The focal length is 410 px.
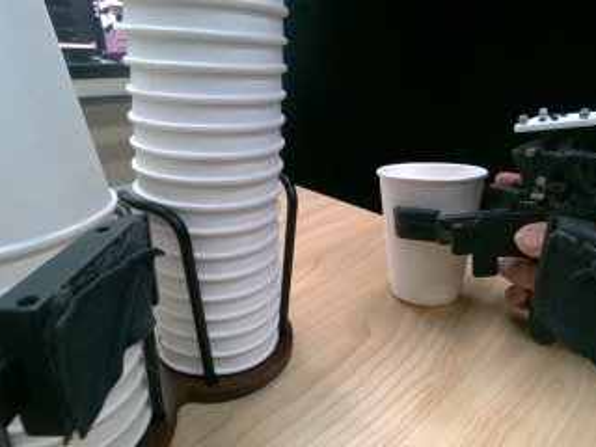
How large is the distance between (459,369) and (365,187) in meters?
1.153

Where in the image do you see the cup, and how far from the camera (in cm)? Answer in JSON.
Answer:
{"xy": [425, 259], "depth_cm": 32.2}

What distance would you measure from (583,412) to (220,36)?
11.85 inches

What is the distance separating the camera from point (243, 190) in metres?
0.217

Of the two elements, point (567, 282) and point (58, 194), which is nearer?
point (567, 282)

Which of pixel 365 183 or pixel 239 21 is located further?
pixel 365 183

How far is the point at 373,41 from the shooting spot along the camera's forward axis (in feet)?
3.946

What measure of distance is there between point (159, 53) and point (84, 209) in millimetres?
81

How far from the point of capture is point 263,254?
24.3 centimetres

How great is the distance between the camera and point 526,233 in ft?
0.830

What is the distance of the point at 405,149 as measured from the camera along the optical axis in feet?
4.067

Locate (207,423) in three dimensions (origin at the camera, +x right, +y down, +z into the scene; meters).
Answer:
(-0.054, 0.119, 0.240)

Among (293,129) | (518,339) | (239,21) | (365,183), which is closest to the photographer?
(239,21)

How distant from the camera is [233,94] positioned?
0.643 feet

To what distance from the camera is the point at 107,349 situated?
75 millimetres

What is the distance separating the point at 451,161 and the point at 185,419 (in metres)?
1.074

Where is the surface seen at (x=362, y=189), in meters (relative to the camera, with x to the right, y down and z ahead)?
(0.225, -0.121, 1.416)

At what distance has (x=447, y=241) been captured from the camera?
282 millimetres
